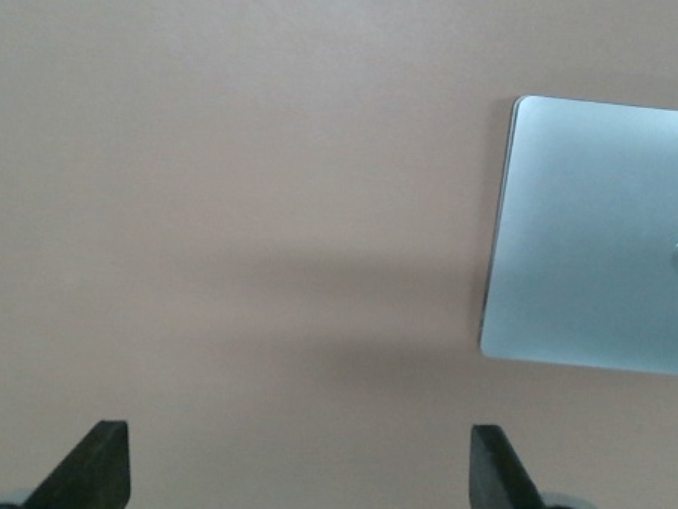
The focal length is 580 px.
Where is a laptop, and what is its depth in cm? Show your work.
Location: (654, 240)
Opposite edges: (645, 370), (669, 110)
Size in the image = sqrt((669 - 645)**2 + (370 - 110)**2) = 261 px
Physical size ~ 20.7 cm
Depth = focal length * physical size / size in the image = 580 * 20.7 / 261 = 46.0 cm
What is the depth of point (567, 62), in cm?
43.3
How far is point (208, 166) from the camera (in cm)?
45.0
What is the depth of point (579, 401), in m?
0.480
